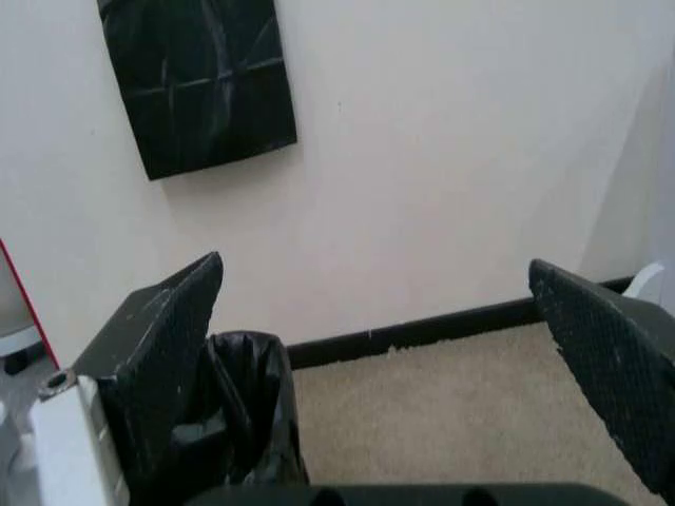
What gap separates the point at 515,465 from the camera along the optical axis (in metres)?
0.56

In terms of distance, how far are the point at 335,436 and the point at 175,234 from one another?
0.46 meters

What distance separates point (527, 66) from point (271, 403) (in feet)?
1.98

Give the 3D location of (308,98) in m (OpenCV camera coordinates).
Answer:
(-0.044, -0.221, 0.639)

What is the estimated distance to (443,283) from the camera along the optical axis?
0.74 metres

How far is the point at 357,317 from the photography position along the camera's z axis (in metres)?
0.78

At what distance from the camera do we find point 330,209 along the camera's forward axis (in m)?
0.70

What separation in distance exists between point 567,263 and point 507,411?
28.1cm

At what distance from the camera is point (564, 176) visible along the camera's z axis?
660 millimetres

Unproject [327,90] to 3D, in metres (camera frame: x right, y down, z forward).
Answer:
(-0.009, -0.231, 0.633)

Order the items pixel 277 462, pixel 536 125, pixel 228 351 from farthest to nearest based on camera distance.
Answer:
pixel 536 125, pixel 228 351, pixel 277 462

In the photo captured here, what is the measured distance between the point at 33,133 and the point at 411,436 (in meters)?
0.86

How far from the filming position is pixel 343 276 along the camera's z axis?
29.57 inches

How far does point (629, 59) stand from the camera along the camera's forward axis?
0.59 meters

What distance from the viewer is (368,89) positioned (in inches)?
24.76

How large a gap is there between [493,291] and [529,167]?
0.683 ft

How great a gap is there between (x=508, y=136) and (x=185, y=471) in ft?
2.26

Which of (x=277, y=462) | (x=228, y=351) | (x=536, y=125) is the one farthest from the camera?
(x=536, y=125)

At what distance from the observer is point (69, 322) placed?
32.06 inches

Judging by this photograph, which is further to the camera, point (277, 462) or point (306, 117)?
point (306, 117)

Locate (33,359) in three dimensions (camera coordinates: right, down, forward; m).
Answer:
(-0.998, 0.259, 1.137)

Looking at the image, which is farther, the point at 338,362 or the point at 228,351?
the point at 338,362

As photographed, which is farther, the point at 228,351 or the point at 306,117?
the point at 306,117
